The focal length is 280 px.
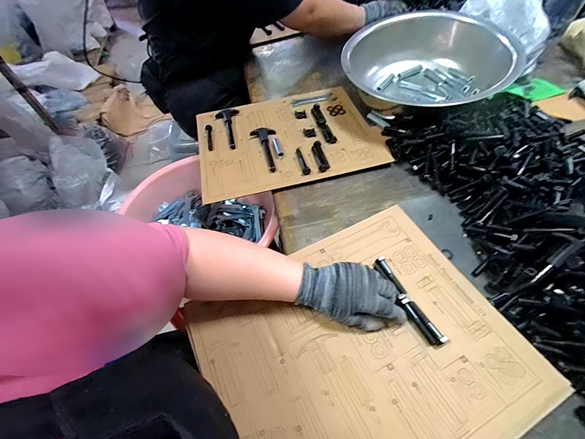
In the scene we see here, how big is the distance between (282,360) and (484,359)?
0.816 feet

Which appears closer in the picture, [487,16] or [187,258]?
[187,258]

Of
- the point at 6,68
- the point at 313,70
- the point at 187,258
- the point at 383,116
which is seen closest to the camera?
the point at 187,258

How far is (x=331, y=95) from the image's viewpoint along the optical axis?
2.301 feet

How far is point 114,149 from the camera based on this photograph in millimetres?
1646

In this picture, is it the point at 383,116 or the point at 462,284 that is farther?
the point at 383,116

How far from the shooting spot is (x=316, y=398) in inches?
12.70

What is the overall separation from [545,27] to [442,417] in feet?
2.679

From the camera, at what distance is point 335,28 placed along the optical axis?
0.873 metres

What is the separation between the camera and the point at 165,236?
301 millimetres

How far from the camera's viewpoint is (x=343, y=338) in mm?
361

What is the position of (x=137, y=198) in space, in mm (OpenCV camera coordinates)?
(-389, -53, 691)

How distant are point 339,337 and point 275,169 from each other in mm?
332

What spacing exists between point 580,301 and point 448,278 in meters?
0.139

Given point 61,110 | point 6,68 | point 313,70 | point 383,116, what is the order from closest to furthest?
point 383,116
point 313,70
point 6,68
point 61,110

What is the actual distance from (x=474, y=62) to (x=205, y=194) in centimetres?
65.6

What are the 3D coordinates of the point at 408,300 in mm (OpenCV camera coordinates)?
(156, 109, 372)

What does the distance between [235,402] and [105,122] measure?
211.9 centimetres

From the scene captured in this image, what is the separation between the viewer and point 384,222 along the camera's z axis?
462mm

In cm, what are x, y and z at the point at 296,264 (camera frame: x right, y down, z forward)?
(0.5, 5.9, 36.1)

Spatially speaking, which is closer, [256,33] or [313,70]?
[313,70]

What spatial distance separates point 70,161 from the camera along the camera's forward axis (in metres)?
1.204

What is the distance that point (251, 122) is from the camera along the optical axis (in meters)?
0.651
